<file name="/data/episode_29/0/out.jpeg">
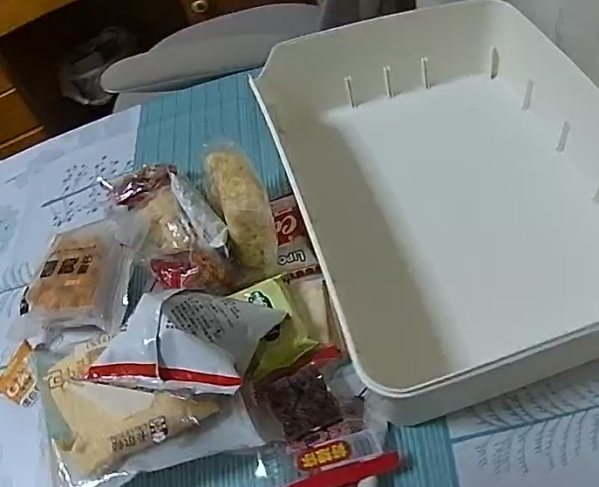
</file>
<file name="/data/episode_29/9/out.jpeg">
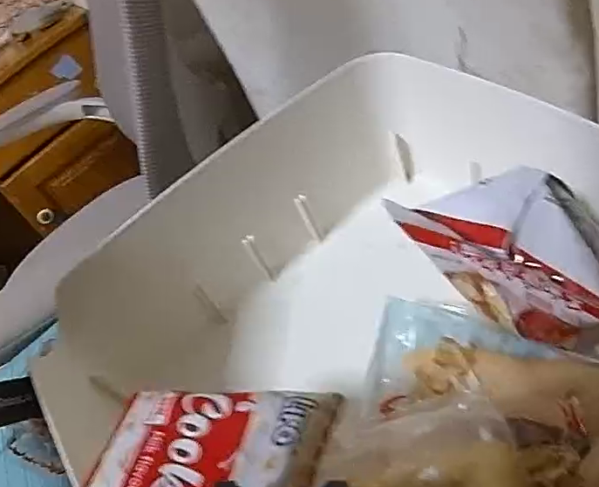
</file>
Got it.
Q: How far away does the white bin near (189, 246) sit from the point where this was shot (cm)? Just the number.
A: 27.8
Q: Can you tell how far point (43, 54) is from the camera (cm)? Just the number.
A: 90.1
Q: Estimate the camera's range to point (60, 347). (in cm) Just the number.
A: 24.7
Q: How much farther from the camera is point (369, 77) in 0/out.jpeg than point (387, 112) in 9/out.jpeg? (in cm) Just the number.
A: 17.3
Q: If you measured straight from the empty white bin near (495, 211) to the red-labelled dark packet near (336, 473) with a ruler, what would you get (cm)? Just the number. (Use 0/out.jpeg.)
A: 23.9
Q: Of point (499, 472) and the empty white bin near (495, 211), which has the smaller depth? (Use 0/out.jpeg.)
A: point (499, 472)
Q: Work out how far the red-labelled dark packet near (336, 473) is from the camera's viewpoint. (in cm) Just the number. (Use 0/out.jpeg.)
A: 28.9
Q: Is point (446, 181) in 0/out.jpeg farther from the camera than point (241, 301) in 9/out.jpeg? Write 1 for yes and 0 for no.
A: 1
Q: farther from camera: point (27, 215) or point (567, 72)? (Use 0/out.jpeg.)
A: point (27, 215)
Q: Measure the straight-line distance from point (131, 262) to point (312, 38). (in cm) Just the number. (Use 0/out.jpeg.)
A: 24.0
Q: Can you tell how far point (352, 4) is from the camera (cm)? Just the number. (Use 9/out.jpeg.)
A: 37.3
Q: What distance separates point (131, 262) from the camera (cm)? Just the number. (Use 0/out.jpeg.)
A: 38.9
